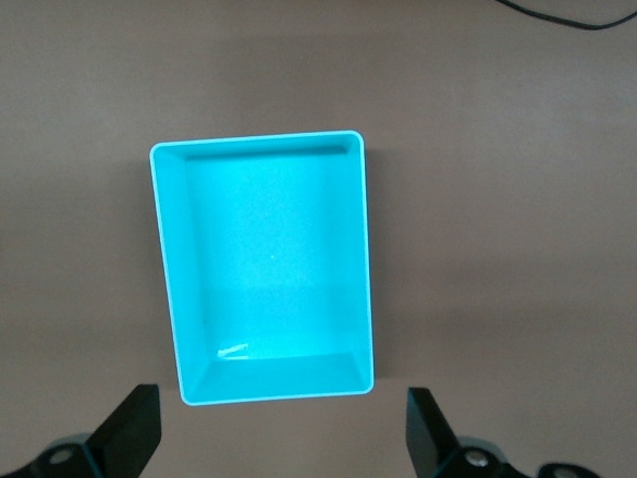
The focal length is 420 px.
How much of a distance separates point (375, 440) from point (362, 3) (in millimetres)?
620

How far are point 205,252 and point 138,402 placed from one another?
46.7 centimetres

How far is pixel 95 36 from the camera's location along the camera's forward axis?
542mm

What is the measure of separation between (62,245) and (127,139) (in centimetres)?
17.6

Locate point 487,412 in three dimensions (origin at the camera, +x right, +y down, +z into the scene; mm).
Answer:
(257, 264, 637)

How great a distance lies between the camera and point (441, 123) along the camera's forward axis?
0.570 metres

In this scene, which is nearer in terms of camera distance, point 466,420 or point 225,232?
point 225,232

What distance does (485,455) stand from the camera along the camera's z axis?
104mm

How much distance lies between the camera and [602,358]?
2.061ft

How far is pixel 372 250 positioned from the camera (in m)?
0.594

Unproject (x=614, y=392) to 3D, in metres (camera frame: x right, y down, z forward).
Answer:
(0.451, 0.234, 0.637)

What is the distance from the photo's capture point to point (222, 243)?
587mm

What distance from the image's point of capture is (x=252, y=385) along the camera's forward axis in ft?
1.778

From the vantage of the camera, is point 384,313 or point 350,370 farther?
point 384,313

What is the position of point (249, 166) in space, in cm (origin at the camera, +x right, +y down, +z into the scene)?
(-9.3, -9.9, 57.2)

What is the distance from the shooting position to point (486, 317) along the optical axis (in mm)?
613

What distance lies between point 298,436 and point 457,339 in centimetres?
28.0

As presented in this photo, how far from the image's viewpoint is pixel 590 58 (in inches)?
22.13

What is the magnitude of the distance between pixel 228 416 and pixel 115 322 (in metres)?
0.215

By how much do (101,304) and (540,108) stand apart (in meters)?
0.669

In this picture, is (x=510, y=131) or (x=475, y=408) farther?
(x=475, y=408)
